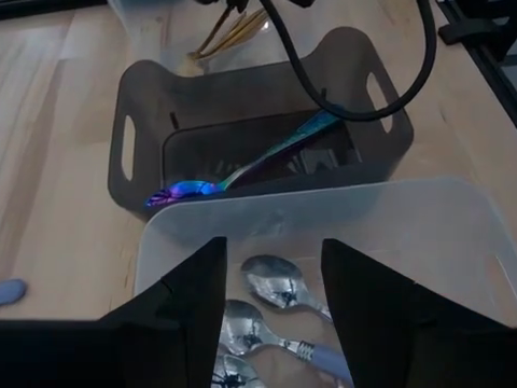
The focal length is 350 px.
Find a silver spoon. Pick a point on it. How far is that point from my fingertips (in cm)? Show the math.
Where the fingertips would meet: pixel (281, 258), depth ≈ 11.0 cm
Silver spoon: pixel (274, 278), depth ≈ 25.4 cm
Forward = object depth − fingertip depth = 25.4 − 11.0 = 14.4 cm
Right of the fingertips ≈ 0.8 cm
Down from the fingertips ≈ 4.0 cm
Straight-line distance = √(forward² + right² + down²) = √(14.4² + 0.8² + 4.0²) = 15.0 cm
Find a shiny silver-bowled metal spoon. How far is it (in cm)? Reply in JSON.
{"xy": [236, 372], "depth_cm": 22.5}
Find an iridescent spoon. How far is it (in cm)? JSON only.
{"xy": [185, 189], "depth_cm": 26.4}
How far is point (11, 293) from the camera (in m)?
0.274
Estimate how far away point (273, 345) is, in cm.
23.4
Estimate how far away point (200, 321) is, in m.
0.068
